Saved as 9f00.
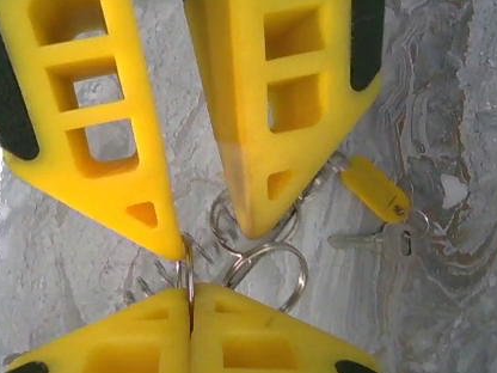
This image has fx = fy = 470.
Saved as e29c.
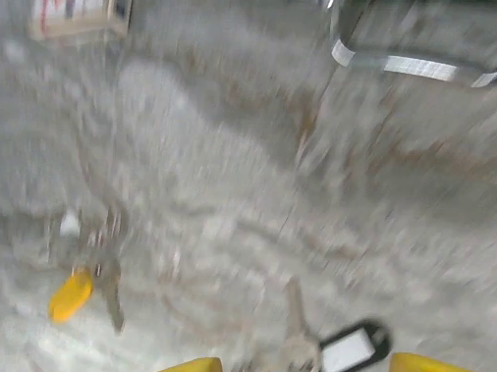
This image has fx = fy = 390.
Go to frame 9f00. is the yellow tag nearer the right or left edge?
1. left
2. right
2
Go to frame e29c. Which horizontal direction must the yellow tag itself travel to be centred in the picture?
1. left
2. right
2
